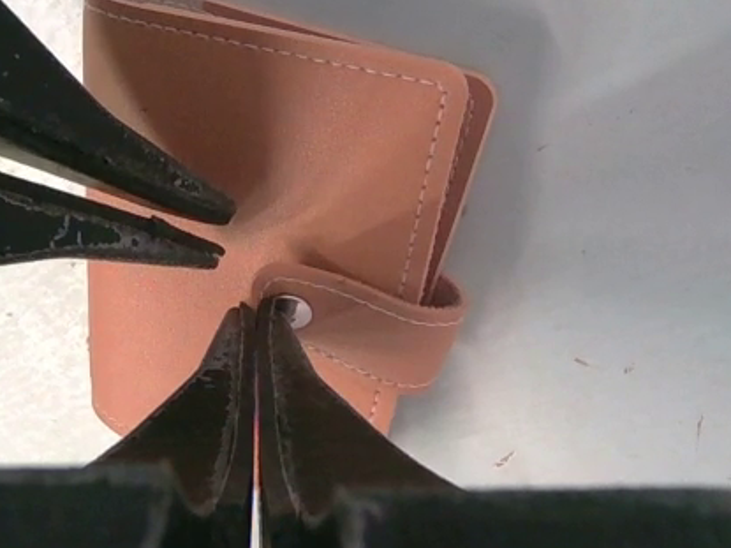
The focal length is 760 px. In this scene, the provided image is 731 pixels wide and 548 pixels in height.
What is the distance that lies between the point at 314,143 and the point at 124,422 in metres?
0.087

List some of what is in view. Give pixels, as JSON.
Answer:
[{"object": "small metal snap stud", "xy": [289, 312]}]

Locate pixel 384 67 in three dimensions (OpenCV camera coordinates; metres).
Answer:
(0.003, -0.034, 0.125)

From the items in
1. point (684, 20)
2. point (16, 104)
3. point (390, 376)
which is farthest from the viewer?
point (390, 376)

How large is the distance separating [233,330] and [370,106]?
44 millimetres

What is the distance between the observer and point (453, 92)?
12.4 centimetres

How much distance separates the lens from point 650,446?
0.558ft

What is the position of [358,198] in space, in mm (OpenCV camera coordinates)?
(-2, -14, 136)

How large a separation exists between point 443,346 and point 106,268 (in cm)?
7.4

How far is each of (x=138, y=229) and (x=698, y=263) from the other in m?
0.100

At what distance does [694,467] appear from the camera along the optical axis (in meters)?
0.170

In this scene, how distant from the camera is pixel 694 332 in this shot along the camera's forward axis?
0.505ft

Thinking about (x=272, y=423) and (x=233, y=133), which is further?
(x=233, y=133)

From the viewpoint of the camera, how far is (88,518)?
0.102 feet

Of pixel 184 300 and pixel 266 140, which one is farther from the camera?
pixel 184 300

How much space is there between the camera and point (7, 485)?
32 millimetres

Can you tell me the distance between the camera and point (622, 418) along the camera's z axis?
0.552ft

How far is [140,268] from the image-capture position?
6.21 inches
